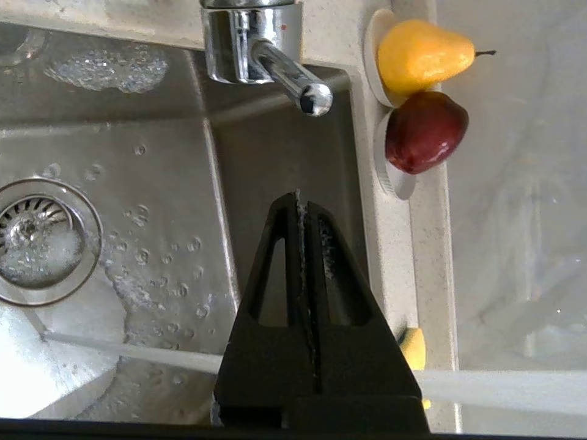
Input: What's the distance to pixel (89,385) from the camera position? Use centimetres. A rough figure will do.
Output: 41 cm.
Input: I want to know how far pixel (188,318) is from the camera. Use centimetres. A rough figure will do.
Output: 53 cm.
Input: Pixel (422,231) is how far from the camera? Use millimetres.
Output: 536 mm.
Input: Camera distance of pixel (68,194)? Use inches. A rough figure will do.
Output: 16 in.
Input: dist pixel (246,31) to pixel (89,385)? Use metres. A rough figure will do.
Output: 0.40 m.
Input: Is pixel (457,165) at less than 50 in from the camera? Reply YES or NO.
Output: YES.
